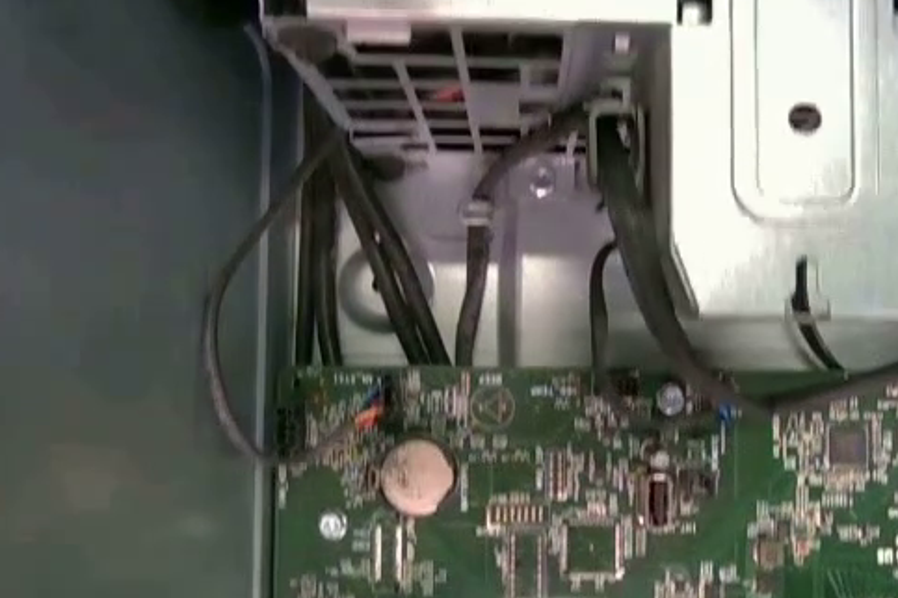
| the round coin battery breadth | 2.1 centimeters |
